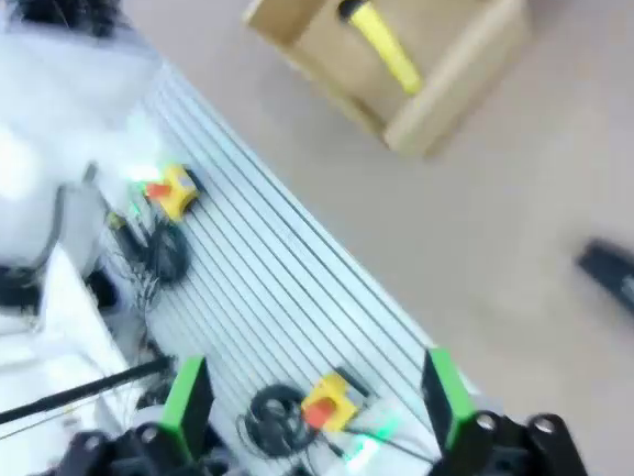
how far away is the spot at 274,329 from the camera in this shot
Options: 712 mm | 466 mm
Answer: 712 mm
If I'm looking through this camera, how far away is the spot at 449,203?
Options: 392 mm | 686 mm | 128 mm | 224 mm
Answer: 392 mm
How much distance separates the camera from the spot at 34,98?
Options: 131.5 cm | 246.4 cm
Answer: 131.5 cm
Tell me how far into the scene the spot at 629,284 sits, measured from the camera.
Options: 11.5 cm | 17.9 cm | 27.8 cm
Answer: 27.8 cm
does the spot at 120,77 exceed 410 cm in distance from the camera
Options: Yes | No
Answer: No
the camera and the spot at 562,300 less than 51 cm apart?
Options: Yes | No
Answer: Yes
